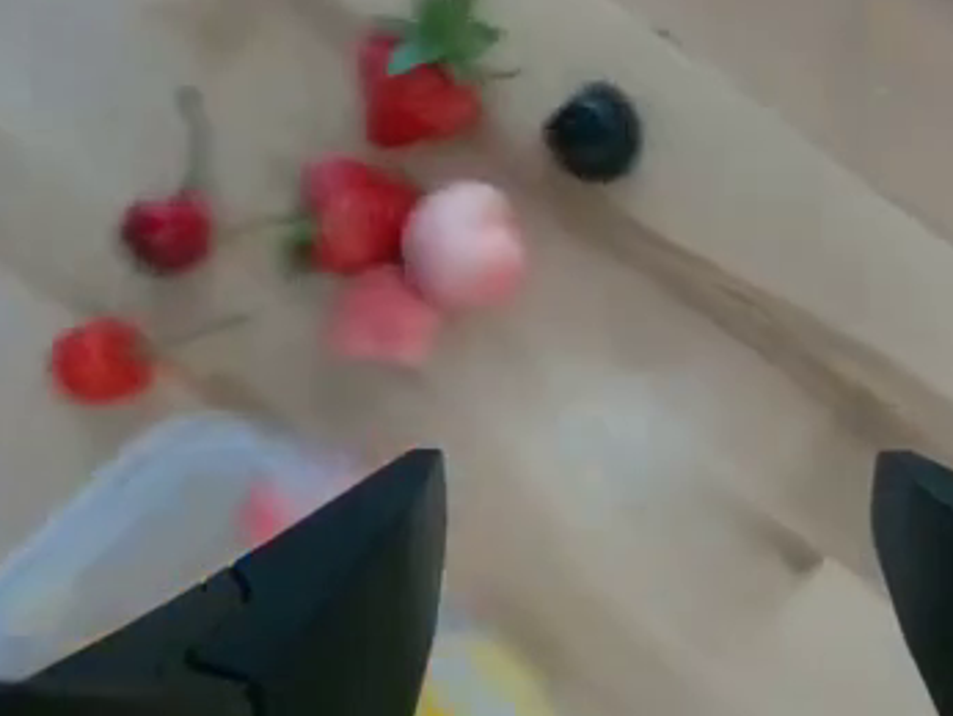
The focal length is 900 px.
Q: Wiping the photo from its left edge toward its right edge, which gets reached sooner, the fruit at 588,133 or the strawberry at 362,199?
1: the strawberry
2: the fruit
A: 1
Q: To approach the strawberry at 362,199 from the side facing the fruit at 588,133, do I come in from the right or left, in the camera view?
1: right
2: left
A: 1
